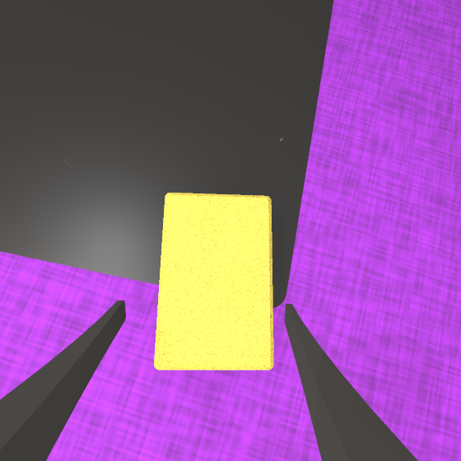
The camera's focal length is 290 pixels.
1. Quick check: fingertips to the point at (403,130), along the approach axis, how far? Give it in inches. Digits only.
4.4
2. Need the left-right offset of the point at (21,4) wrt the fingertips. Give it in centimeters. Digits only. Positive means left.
14.0
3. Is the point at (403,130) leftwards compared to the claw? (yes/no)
no
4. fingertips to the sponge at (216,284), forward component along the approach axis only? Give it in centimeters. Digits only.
2.4
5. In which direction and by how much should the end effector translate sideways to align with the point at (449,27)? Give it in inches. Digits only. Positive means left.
-7.2
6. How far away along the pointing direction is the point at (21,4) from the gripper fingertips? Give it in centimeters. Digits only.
13.5
